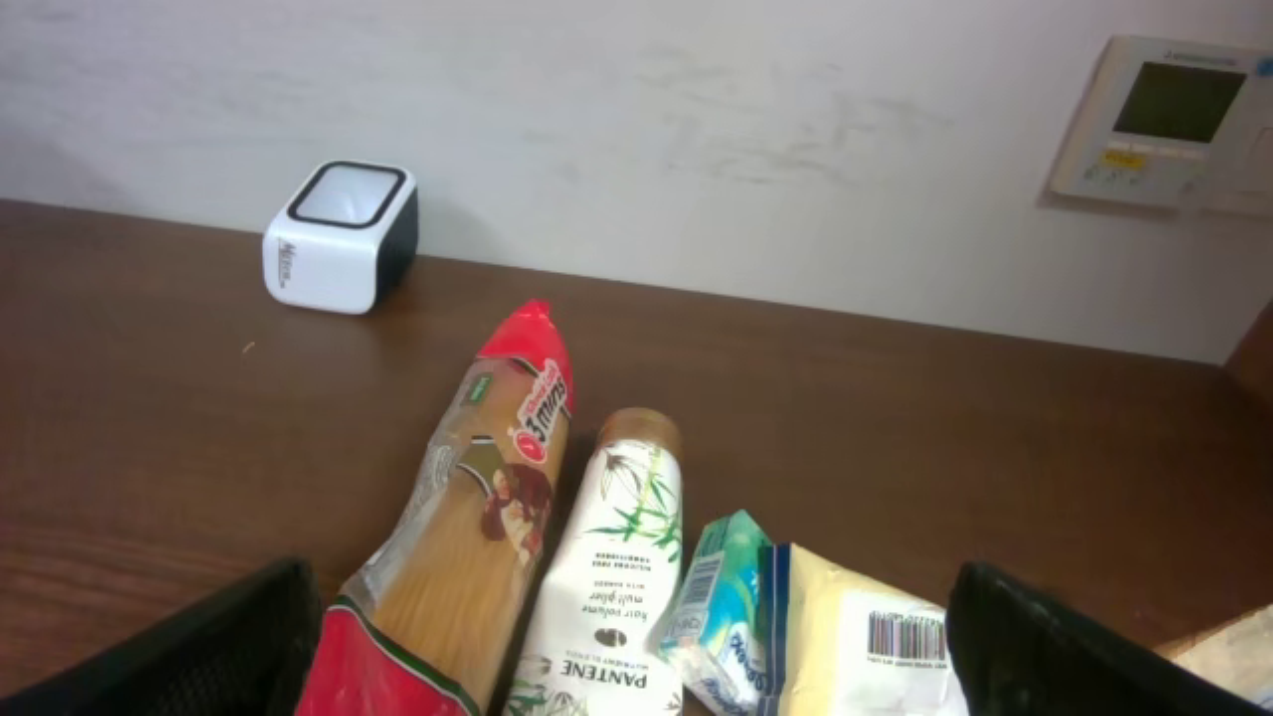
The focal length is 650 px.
Operator: Looking at the picture, what's the actual width of the small display? Give it in inches. Answer in JSON.
Robot: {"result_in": 2.1}
Operator: Determine whether the small display or the teal packet at <709, 647> is closer to the camera. Answer in JSON.
Robot: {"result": "teal packet"}
